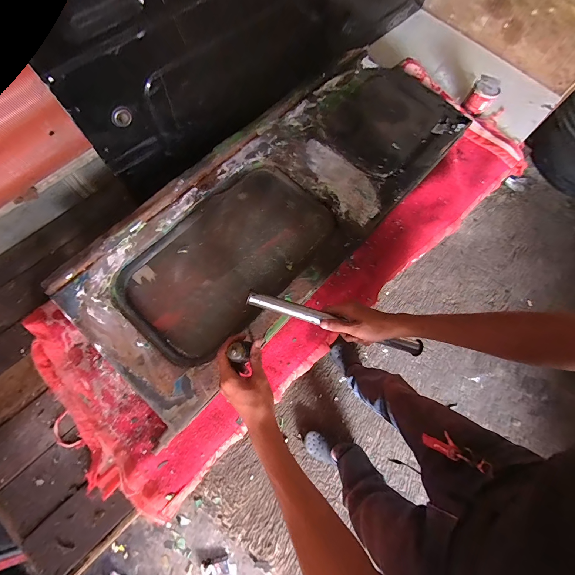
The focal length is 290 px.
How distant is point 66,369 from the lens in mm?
566

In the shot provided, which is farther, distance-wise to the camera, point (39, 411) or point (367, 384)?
point (367, 384)

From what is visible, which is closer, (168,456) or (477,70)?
(168,456)

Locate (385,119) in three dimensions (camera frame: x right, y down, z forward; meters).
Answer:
(0.252, -0.433, 0.745)

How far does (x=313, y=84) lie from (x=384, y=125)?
0.22 m

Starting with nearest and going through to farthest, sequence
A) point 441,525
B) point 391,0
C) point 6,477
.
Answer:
point 441,525
point 6,477
point 391,0

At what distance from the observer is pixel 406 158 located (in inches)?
27.67

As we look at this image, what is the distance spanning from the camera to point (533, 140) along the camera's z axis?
1434 mm

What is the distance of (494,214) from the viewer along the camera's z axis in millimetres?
1505

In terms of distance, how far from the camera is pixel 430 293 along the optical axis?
4.527 feet

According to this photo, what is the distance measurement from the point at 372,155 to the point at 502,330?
1.588 ft

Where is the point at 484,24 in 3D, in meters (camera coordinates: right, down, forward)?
(0.620, -0.829, 0.914)

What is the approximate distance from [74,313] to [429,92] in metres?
1.00

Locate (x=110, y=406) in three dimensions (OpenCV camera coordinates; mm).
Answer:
(-345, 232, 564)

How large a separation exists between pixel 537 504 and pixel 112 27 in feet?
2.78

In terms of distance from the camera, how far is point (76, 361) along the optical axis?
575mm

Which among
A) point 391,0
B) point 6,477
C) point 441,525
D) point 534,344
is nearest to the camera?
point 534,344

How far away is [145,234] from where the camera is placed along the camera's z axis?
1.976 ft

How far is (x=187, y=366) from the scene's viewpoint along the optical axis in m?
0.54

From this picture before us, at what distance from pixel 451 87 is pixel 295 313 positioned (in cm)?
93.3

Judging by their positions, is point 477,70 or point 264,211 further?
point 477,70

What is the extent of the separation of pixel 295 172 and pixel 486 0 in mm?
858

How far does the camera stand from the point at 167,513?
53.2 cm
